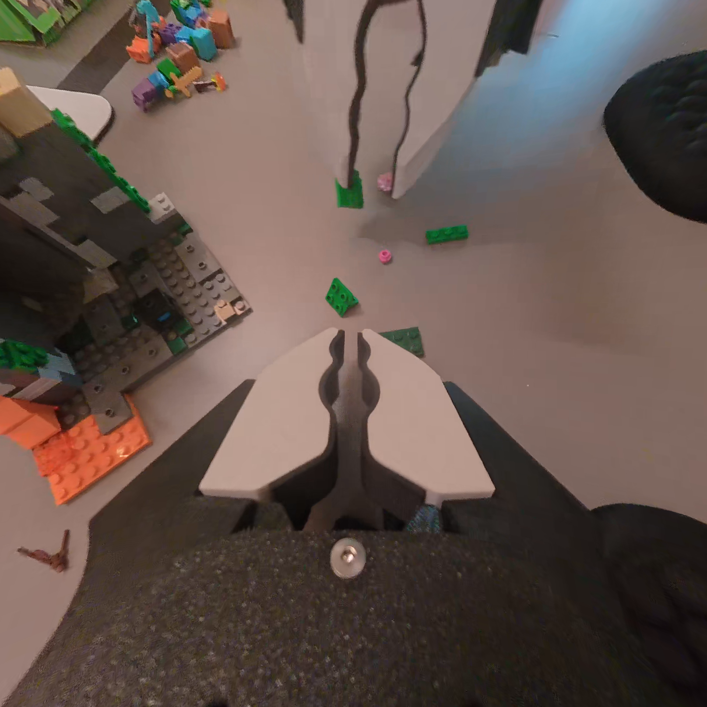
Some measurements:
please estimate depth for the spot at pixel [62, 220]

15.4 cm

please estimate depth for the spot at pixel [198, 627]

4.1 cm

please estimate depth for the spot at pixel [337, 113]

13.2 cm

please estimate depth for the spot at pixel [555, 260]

17.1 cm

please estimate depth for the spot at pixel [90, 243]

17.0 cm

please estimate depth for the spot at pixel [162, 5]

29.4 cm

